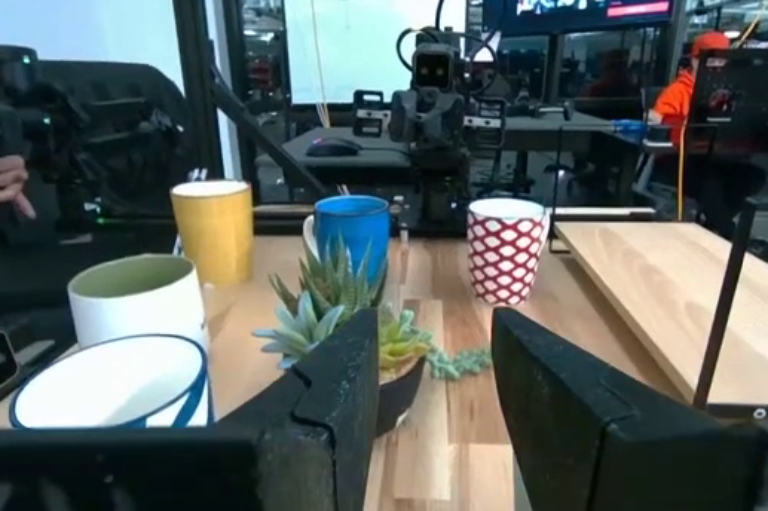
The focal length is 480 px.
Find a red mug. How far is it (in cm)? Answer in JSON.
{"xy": [507, 229], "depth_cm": 49.6}
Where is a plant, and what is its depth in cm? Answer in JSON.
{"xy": [302, 332], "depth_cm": 31.3}
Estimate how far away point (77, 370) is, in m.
0.25
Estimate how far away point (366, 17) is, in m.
2.97
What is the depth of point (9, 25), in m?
2.17
